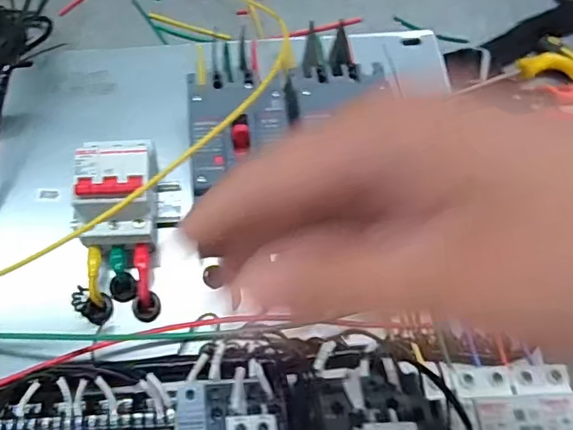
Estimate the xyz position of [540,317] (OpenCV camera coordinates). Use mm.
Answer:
(61, 24, 144)

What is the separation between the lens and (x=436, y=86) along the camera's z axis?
1.615ft

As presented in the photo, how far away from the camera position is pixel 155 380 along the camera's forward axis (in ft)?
1.127

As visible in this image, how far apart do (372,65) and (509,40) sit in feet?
0.583

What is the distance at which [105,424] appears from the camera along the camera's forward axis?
0.333 metres

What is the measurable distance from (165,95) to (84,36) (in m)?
0.107

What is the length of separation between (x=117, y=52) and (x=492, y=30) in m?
0.372

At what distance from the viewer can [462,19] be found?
536mm

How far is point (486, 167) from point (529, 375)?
264 millimetres

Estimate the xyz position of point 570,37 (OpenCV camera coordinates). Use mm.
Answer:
(271, -176, 536)

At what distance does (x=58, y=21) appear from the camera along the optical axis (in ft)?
1.560

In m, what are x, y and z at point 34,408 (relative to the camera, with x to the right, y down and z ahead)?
(-0.167, 0.127, 0.333)

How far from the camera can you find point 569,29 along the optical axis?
1.769 ft

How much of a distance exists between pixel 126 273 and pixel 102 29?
263mm

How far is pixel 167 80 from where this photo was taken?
478 millimetres

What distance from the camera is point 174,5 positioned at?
20.26 inches

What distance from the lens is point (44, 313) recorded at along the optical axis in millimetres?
403
